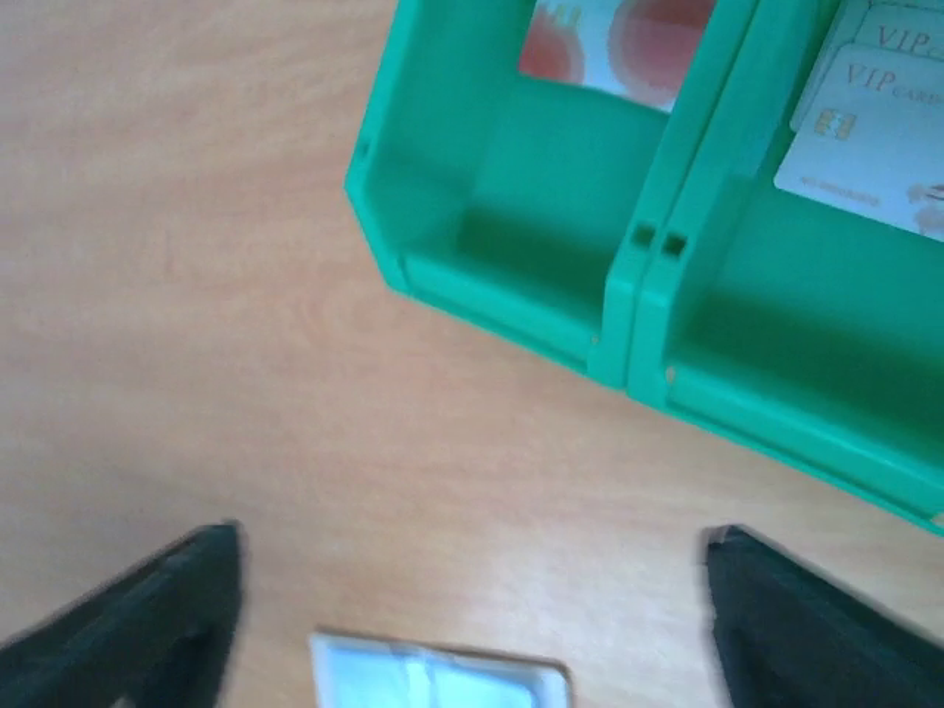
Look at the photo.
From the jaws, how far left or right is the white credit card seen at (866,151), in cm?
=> 14cm to the right
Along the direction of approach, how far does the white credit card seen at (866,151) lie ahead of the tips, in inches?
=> 6in
